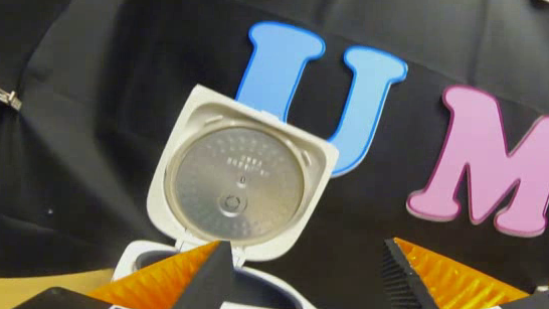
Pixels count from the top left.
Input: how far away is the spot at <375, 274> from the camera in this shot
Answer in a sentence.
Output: The spot at <375, 274> sits about 605 millimetres away.
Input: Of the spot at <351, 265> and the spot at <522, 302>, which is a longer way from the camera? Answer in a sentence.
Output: That's the spot at <351, 265>.
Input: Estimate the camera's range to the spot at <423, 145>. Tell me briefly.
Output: 565 millimetres.
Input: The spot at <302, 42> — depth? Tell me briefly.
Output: About 603 millimetres from the camera.
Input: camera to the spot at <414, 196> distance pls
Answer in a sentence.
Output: Its depth is about 569 millimetres.
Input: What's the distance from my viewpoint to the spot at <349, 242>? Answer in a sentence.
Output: It's about 609 millimetres away.
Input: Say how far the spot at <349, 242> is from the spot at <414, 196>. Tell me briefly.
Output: Looks like 163 millimetres.
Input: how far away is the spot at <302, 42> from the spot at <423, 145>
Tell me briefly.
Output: Best guess: 333 millimetres.
